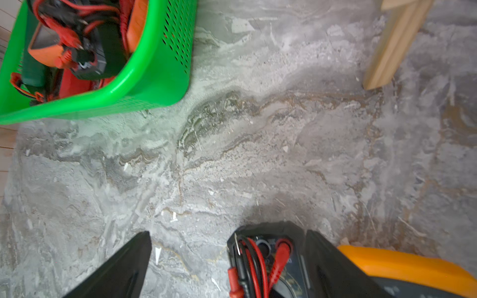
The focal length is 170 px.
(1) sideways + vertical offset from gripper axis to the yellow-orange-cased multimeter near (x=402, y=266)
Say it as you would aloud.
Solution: Right eleven centimetres and down two centimetres.
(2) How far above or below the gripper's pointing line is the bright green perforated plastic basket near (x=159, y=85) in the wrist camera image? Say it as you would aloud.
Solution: Up six centimetres.
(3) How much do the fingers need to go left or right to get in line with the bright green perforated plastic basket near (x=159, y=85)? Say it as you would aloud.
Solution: Left eight centimetres.
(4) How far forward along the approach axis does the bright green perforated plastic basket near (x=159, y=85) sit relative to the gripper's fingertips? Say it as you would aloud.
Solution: Thirteen centimetres.
